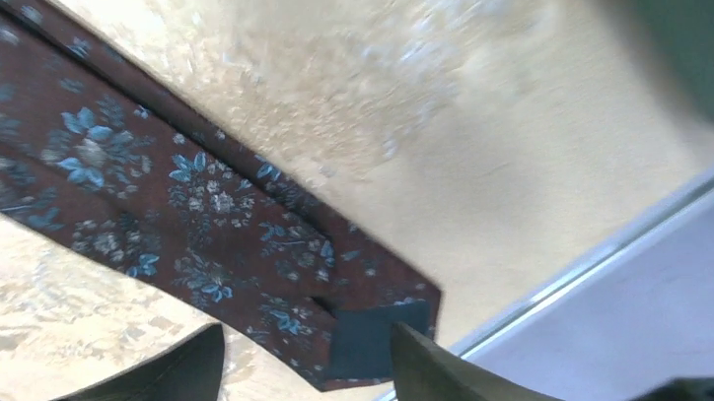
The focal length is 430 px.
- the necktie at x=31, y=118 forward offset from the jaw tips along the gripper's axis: 4.4 centimeters.
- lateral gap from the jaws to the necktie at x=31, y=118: Left by 9.0 centimeters.
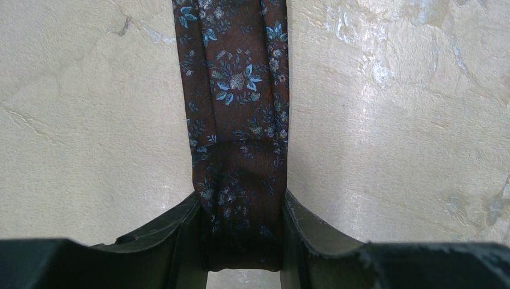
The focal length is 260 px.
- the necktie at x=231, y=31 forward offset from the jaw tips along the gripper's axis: 6.2 centimeters.
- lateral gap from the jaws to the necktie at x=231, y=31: Left by 0.8 centimeters.
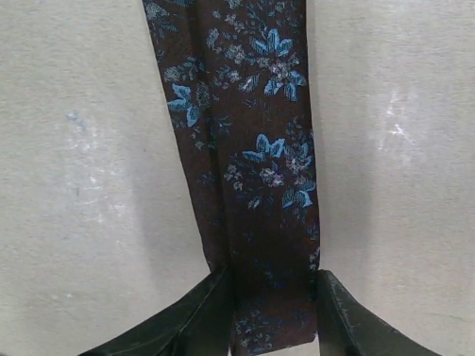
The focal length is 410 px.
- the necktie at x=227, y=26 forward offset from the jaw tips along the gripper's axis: 3.7 centimeters.
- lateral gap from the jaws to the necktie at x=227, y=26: Left by 1.2 centimeters.
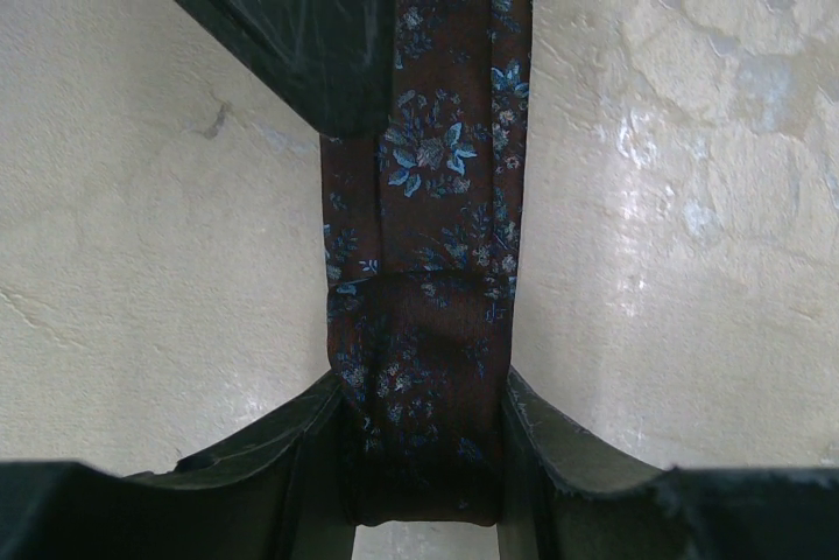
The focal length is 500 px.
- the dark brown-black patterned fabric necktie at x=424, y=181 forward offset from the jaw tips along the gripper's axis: 3.8 centimeters.
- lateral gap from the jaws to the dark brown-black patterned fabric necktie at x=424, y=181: Left by 0.1 centimeters.
